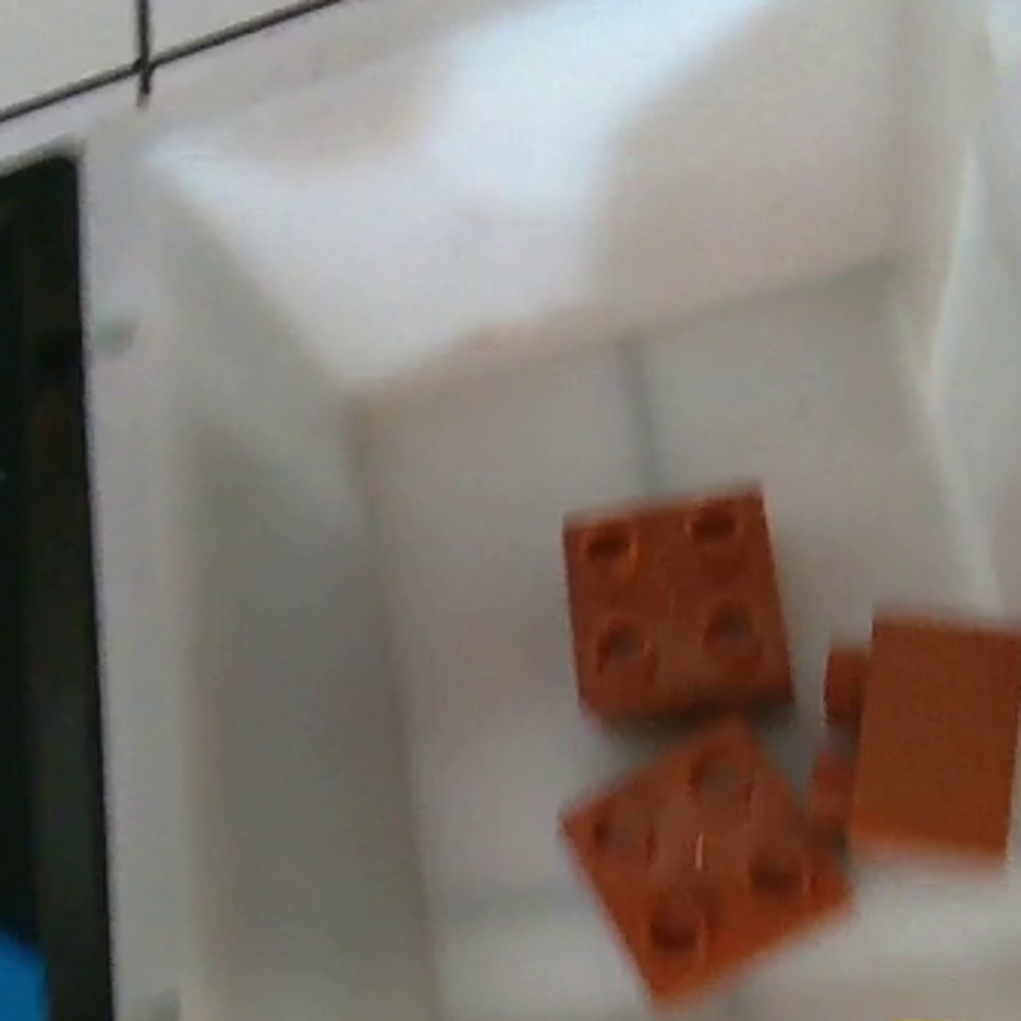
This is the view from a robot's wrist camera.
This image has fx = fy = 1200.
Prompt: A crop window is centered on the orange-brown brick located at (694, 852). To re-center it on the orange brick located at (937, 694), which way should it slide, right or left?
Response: right

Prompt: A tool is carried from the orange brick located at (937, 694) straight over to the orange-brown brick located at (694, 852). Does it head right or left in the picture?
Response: left

